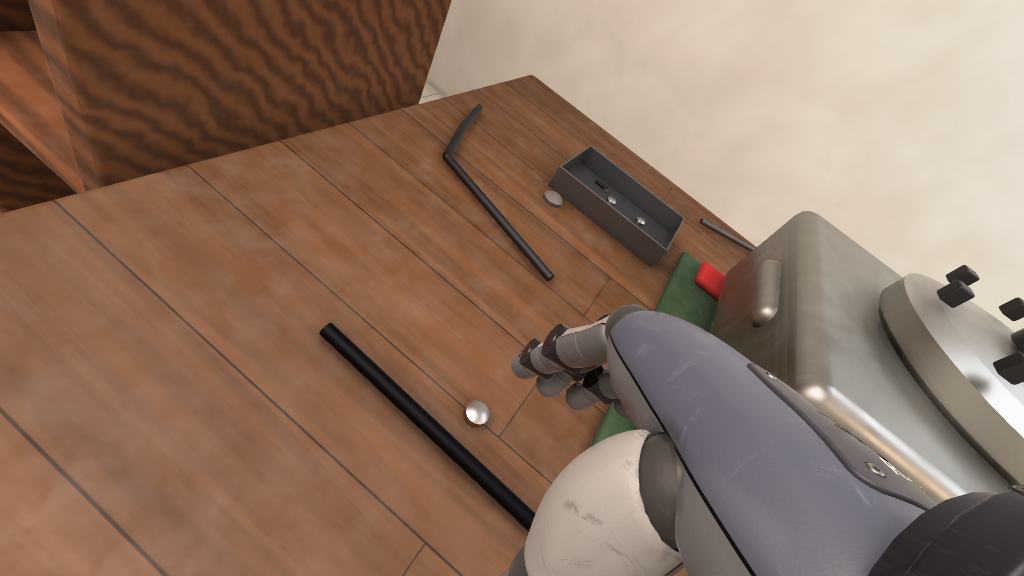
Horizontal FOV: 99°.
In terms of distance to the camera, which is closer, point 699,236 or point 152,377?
point 152,377

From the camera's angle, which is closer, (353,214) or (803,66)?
(353,214)

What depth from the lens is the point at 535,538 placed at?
104 mm

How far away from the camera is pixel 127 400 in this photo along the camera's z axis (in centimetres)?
36.3

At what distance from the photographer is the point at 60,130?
0.691m

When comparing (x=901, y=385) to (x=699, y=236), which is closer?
(x=901, y=385)

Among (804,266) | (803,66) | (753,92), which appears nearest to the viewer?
(804,266)

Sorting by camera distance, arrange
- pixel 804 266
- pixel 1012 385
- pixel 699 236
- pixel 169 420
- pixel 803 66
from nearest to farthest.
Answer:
pixel 169 420 < pixel 1012 385 < pixel 804 266 < pixel 699 236 < pixel 803 66

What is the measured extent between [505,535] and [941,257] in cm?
231.3

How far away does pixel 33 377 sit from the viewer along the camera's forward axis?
34.6 cm

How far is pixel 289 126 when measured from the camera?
822 millimetres

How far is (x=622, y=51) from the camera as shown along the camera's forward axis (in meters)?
2.043

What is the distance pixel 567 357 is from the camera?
0.170 m

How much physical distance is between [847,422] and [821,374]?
0.045 metres

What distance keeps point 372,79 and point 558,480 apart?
997 mm

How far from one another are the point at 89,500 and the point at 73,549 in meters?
0.031

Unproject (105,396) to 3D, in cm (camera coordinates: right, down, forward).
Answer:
(-33.2, 8.9, 35.9)

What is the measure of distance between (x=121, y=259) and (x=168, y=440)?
0.649ft

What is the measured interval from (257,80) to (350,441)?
0.610 m

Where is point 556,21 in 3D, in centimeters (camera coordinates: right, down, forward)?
(21.5, -128.5, 211.9)

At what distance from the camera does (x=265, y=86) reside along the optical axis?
0.721 meters

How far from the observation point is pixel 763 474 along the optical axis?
0.072 m

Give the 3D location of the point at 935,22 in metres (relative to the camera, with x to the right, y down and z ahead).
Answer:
(1.473, -0.924, 1.529)
